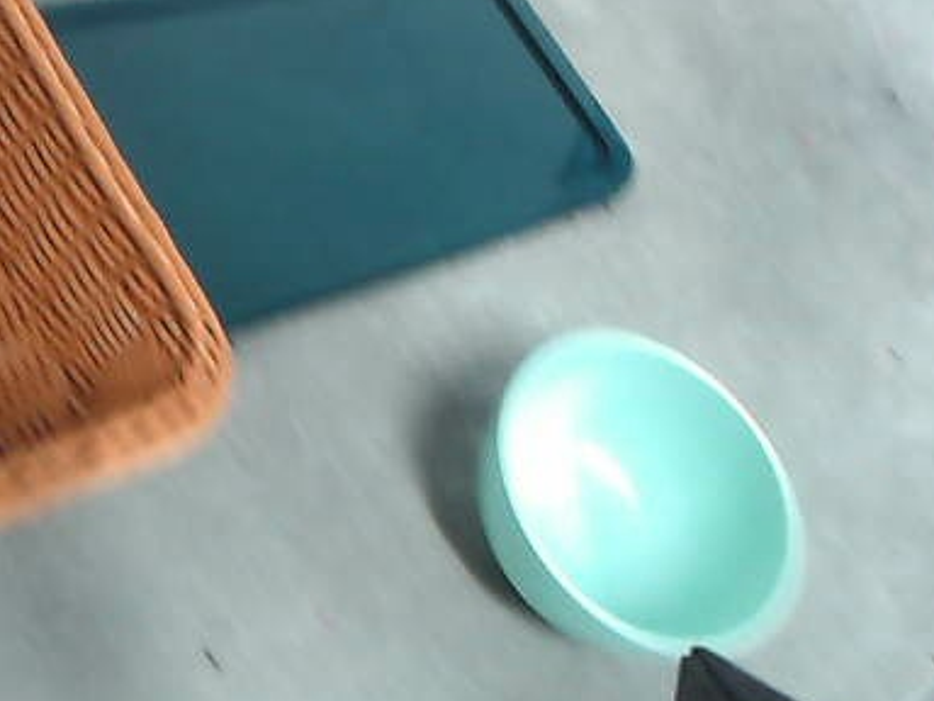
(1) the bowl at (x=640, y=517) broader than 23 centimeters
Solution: no
